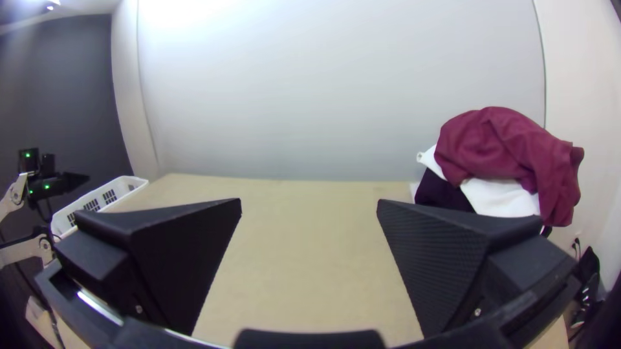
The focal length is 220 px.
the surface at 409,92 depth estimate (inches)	23.0
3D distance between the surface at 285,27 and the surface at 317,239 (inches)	24.5
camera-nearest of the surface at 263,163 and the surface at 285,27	surface at 285,27
